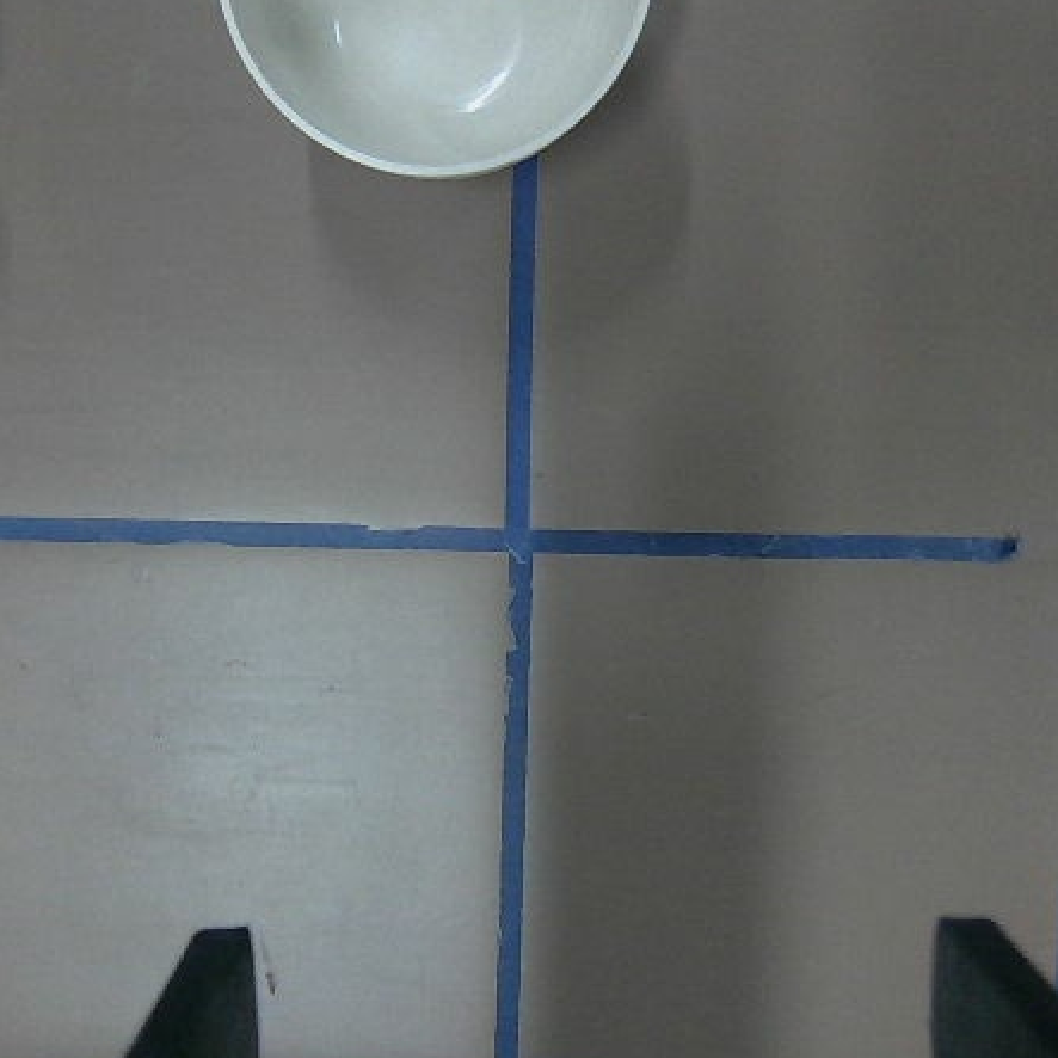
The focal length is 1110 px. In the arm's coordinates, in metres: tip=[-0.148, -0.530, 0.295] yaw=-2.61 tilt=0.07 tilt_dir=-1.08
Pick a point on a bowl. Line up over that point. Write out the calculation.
Bowl: pixel (435, 44)
Going straight down, the gripper lands at: (535, 652)
Error right in the picture ≈ -0.035 m
Error up in the picture ≈ 0.244 m
Picture right, in the arm's axes = (cos(yaw), sin(yaw)) = (cos(-2.61), sin(-2.61)) = (-0.862, -0.507)
Picture up, in the arm's axes = (-sin(yaw), cos(yaw)) = (0.507, -0.862)
Move = error right · picture right + error up · picture up = -0.035 · (-0.862, -0.507) + 0.244 · (0.507, -0.862) = (0.154, -0.193) m
New position = tip + move = (-0.148, -0.530) + (0.154, -0.193) = (0.006, -0.723) m
Length of the move = √(0.154² + (-0.193)²) = 0.247 m
Lined up before moving (within 0.02 m)? 0.247 ≥ 0.02, so no
